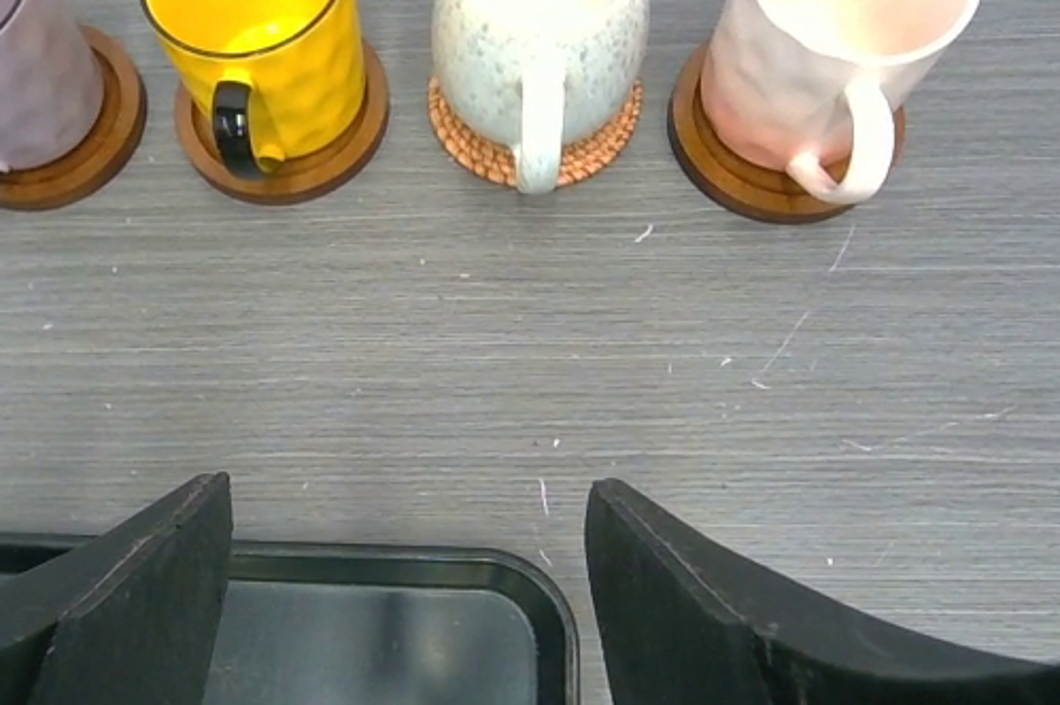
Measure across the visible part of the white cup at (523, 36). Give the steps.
Real span ≈ 8.8 cm
Edges: (434, 25), (643, 51)
Apparent span = √((643 - 434)² + (51 - 25)²) = 211 px
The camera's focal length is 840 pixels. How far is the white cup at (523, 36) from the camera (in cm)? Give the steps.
Distance from the camera = focal length · real span / apparent span = 840 · 8.8 / 211 = 35.0 cm
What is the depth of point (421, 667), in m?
0.347
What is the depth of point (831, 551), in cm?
35.0
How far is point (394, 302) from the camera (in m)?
0.396
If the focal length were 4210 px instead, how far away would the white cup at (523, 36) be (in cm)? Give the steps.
Distance from the camera = focal length · real span / apparent span = 4210 · 8.8 / 211 = 175.6 cm
